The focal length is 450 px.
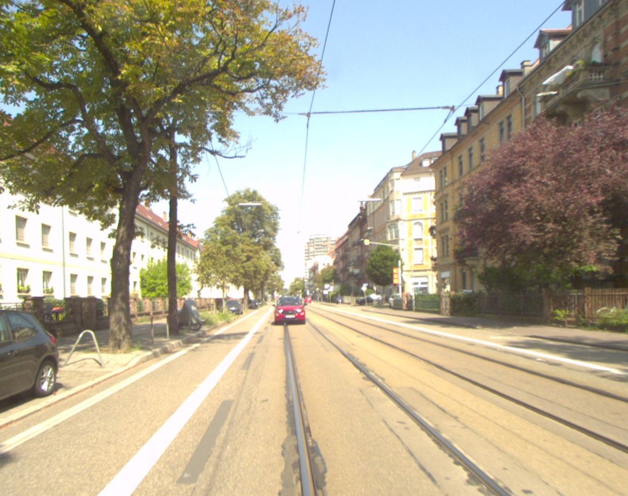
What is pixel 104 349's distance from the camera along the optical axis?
520 inches

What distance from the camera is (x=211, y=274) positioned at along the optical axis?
2951 cm

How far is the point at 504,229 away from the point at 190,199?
561 inches

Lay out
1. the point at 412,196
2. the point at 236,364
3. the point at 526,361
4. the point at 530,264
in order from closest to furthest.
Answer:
the point at 526,361
the point at 236,364
the point at 530,264
the point at 412,196

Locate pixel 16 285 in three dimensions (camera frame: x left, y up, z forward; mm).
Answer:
(16629, -2067, 23080)

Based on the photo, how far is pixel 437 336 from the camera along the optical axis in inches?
614

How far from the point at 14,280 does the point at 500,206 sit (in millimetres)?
24662

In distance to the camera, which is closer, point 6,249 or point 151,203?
point 151,203

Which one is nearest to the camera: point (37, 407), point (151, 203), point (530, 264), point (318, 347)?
point (37, 407)

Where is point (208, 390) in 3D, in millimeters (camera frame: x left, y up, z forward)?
(1960, -2616, 7759)

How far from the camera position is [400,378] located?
807 cm

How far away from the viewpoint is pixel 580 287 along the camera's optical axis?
20.3m

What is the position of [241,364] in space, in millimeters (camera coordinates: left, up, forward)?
(1854, -2931, 10819)

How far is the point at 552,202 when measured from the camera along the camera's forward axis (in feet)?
59.3

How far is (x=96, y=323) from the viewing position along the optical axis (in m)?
19.8

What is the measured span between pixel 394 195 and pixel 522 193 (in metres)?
52.3

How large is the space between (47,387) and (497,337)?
1346 centimetres

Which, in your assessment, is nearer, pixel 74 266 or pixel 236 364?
pixel 236 364

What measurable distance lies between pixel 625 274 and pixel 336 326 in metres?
15.1

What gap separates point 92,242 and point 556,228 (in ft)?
101

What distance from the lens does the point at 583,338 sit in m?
14.2

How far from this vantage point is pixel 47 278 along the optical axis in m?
27.0

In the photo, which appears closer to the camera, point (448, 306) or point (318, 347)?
point (318, 347)
